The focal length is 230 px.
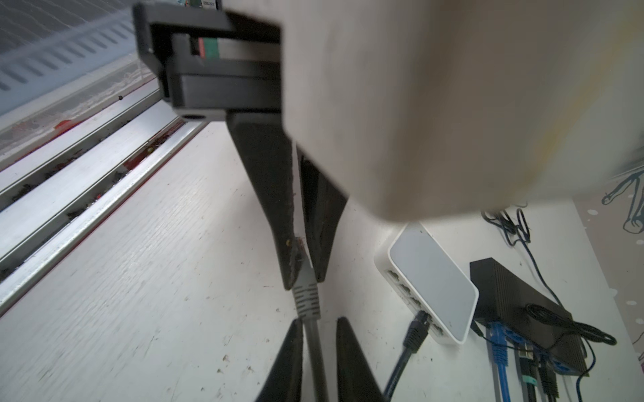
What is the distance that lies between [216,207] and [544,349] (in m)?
0.361

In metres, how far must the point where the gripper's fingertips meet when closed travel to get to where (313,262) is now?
0.031

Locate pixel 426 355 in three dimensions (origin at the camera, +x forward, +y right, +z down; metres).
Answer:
(0.208, 0.098, 0.136)

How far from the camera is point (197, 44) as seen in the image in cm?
6.8

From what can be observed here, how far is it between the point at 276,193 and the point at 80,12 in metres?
0.283

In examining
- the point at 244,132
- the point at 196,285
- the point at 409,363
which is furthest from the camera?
the point at 409,363

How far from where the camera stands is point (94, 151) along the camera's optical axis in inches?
6.56

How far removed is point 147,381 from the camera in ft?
0.420

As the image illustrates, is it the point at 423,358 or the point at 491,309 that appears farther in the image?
the point at 491,309

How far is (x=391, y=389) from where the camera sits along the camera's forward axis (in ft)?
0.574

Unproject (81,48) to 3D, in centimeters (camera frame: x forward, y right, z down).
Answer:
(19.3, -20.5, -11.9)

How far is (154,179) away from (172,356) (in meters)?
0.118

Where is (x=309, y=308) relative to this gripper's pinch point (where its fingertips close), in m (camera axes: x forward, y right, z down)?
(0.011, -0.004, -0.002)

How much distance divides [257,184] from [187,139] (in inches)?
6.25

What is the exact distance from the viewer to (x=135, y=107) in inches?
7.68

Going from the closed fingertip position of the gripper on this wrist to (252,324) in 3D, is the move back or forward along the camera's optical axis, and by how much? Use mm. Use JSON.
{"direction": "forward", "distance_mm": 67}

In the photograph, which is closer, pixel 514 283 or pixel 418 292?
pixel 418 292

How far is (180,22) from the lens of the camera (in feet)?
0.214

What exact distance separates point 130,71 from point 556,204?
76.5 cm

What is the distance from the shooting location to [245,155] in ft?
0.256

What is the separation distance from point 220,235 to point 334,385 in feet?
0.444

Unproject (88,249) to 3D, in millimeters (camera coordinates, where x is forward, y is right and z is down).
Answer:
(142, -146, 30)

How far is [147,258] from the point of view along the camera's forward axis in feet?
0.501

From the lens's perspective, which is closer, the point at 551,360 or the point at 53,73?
the point at 53,73

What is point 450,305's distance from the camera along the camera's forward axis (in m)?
0.216

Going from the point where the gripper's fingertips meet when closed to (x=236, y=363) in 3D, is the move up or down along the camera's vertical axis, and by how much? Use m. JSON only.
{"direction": "down", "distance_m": 0.051}

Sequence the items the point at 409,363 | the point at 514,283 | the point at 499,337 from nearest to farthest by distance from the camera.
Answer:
the point at 409,363
the point at 499,337
the point at 514,283
